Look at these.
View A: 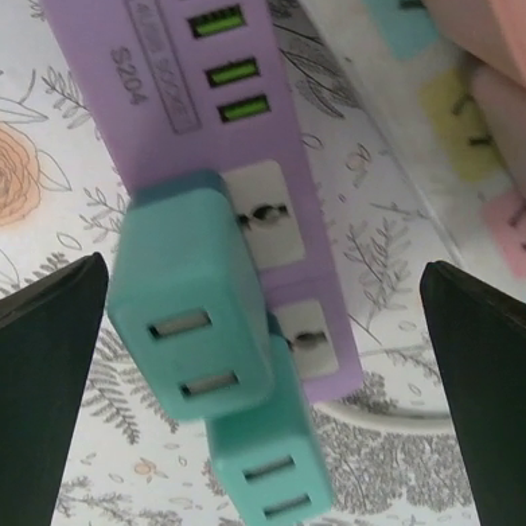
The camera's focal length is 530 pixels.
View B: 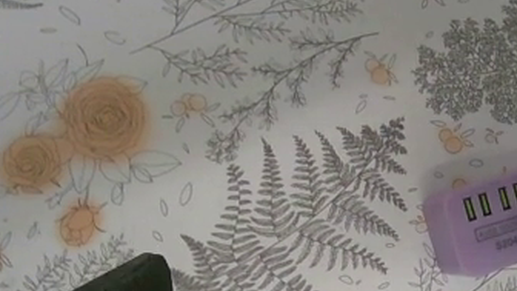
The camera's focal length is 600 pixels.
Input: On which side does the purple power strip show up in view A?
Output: left
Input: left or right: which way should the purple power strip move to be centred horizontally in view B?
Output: left
